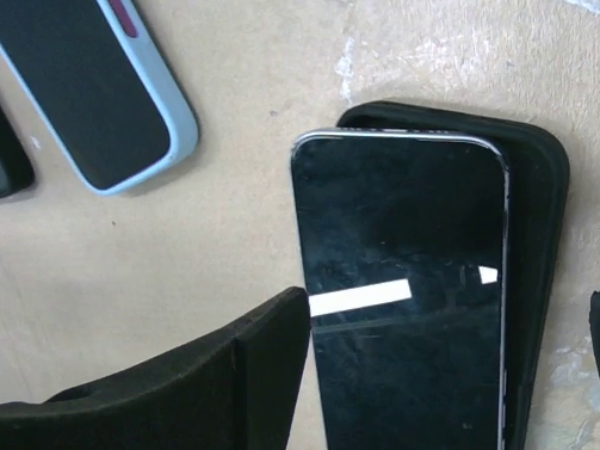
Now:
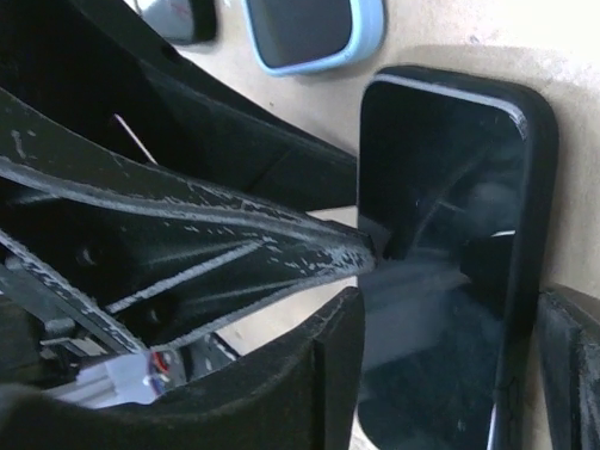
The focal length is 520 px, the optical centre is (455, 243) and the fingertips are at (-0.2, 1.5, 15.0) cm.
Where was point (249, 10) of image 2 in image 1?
[64, 143]
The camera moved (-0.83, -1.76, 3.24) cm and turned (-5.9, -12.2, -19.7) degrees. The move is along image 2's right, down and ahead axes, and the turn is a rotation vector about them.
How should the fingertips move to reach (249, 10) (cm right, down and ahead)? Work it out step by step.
In image 1: (64, 143)
Lens distortion: small, but the shift is too small to rely on once the turn is undone
Depth by eye ≈ 20.5 cm
Right of the camera = (x - centre x) * depth / focal length = (249 - 455) * 20.5 / 520 = -8.1 cm
Down from the camera = (y - centre y) * depth / focal length = (10 - 243) * 20.5 / 520 = -9.2 cm
Offset = (right, down, depth) - fingertips = (-8.1, -9.2, 20.5) - (-0.2, 1.5, 15.0) = (-7.9, -10.7, 5.5) cm
Is that point where the fingertips would close? no
